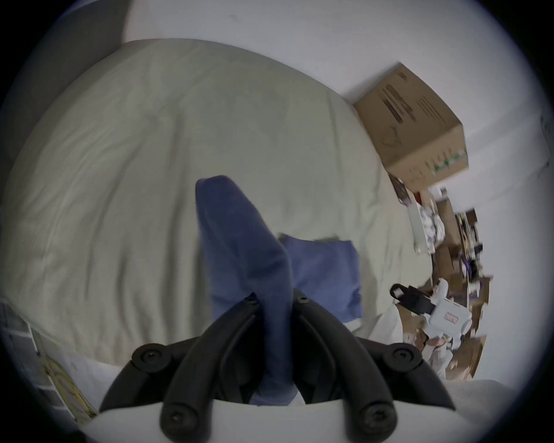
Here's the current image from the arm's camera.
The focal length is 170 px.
> I need to know: is the peak at (236, 239) nearer the camera than the surface at (320, 114) is? Write 1 for yes and 0 for no.
1
> camera to the surface at (417, 285) longer than camera to the surface at (360, 95)? Write 1 for yes and 0 for no.
0
> Find the depth of the surface at (267, 300).
92 millimeters
> Compare the depth of the surface at (134, 235) and the surface at (384, 124); which is closer to the camera?
the surface at (134, 235)
